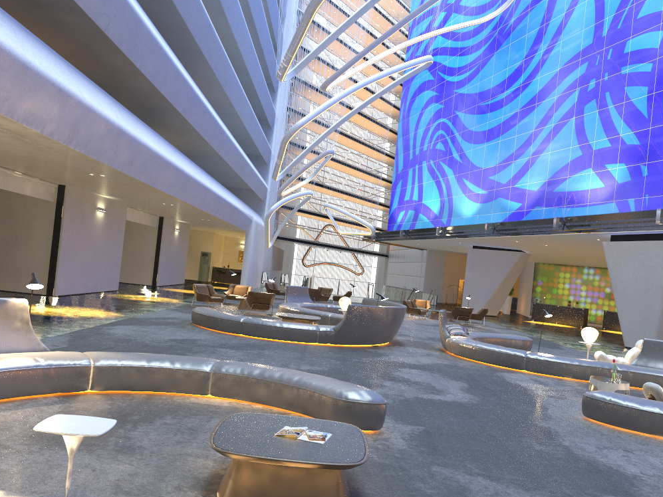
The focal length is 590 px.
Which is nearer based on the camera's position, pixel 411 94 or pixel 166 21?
pixel 166 21

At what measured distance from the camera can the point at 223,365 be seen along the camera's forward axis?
713 cm

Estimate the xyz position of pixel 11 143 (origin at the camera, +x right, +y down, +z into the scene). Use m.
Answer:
(-6.10, -1.99, 11.29)

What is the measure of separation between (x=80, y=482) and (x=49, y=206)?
624 inches

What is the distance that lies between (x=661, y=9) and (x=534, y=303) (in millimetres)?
18002

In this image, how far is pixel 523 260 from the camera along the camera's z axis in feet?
115

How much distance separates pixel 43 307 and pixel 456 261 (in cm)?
3921

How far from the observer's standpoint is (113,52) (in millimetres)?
15490

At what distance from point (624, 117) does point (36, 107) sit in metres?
21.0

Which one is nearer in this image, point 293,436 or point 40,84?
point 293,436

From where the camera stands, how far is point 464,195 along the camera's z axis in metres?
33.7

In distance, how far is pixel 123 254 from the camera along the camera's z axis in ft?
94.7

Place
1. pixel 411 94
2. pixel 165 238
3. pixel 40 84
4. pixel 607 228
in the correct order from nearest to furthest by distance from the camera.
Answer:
pixel 40 84, pixel 607 228, pixel 165 238, pixel 411 94

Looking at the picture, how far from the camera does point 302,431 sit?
4.59m

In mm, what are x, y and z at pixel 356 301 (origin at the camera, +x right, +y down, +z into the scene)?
(1495, 3213, 35700)

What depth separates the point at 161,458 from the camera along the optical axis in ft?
15.9

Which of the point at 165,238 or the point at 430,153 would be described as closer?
the point at 165,238

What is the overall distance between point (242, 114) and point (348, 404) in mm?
24296

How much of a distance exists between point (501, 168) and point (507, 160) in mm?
539

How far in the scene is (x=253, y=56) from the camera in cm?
2913

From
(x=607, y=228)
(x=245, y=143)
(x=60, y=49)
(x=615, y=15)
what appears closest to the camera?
(x=60, y=49)

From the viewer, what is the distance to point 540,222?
24.3m

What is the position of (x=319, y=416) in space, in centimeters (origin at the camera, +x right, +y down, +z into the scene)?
(-13, 185, 643)
